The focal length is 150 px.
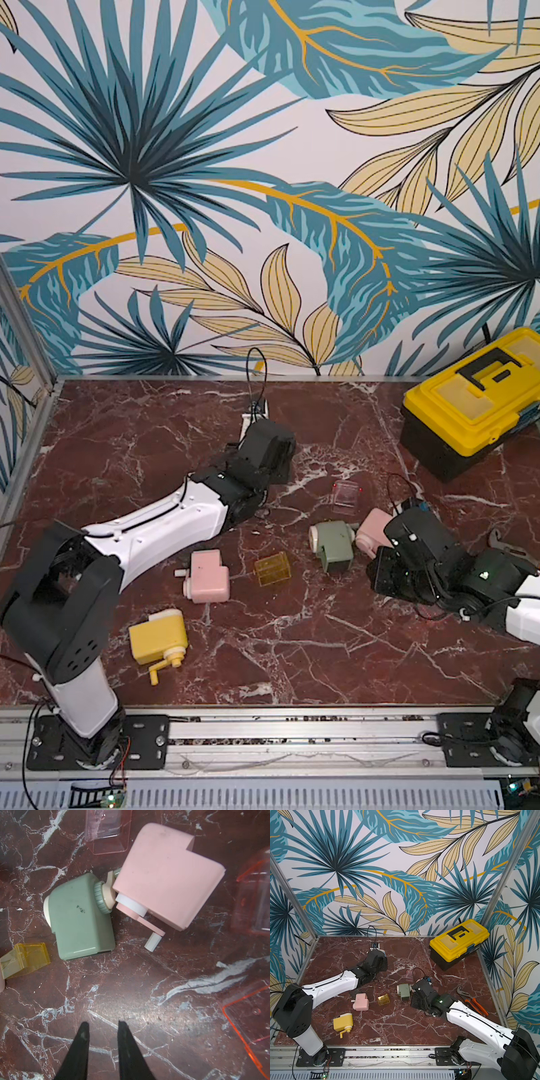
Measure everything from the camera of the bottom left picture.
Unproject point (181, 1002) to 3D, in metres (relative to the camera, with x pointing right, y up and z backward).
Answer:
(0.050, -0.061, -0.188)

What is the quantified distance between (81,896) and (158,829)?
8.7 cm

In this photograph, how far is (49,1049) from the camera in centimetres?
22.5

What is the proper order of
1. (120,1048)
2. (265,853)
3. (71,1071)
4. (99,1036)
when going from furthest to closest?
(99,1036), (265,853), (120,1048), (71,1071)

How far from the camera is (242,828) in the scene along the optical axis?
17.3cm

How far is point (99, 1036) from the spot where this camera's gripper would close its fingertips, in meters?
0.137

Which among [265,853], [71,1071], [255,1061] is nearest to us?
[71,1071]

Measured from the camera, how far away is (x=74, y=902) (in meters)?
0.147

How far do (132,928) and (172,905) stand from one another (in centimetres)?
7.1

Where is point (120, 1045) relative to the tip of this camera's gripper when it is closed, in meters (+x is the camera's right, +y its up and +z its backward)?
(0.011, -0.002, 0.009)

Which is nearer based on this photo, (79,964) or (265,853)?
(265,853)

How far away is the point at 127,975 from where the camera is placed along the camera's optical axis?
198 millimetres

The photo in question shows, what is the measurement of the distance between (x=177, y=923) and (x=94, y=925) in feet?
0.243

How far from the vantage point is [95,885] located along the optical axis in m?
0.153

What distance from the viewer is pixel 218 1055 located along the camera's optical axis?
7.21 inches

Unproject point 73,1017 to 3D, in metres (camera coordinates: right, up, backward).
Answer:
(-0.092, -0.102, -0.215)

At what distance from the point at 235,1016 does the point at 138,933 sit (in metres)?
0.126

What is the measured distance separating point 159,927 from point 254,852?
4.21 inches

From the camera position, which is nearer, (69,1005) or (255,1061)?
(255,1061)

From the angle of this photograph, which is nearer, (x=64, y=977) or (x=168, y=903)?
(x=168, y=903)

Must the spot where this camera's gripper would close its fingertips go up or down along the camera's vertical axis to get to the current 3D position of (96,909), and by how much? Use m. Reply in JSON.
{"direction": "up", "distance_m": 0.084}

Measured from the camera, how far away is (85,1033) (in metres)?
0.079

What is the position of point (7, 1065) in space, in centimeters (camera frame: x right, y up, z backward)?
(-23.9, -21.4, -24.5)

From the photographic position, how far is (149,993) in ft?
0.636

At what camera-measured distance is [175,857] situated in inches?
5.15

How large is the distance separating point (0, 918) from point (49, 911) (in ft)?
0.576

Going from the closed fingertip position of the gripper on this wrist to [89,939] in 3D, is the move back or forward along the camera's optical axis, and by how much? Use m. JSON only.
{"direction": "forward", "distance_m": 0.051}
